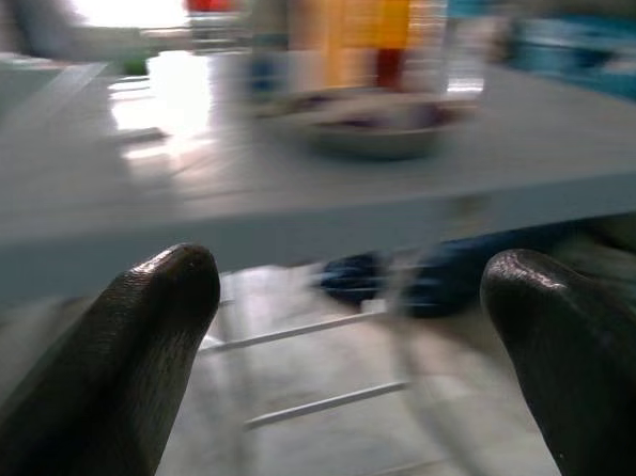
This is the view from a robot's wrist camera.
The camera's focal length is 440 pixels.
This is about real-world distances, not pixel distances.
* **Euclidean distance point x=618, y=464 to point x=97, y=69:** 98 centimeters
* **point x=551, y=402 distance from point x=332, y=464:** 96 centimeters
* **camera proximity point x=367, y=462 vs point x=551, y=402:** point x=551, y=402
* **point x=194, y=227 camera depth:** 29 centimeters
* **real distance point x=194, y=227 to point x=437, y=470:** 86 centimeters
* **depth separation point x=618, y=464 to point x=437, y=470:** 84 centimeters
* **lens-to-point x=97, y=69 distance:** 84 centimeters
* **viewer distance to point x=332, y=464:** 92 centimeters
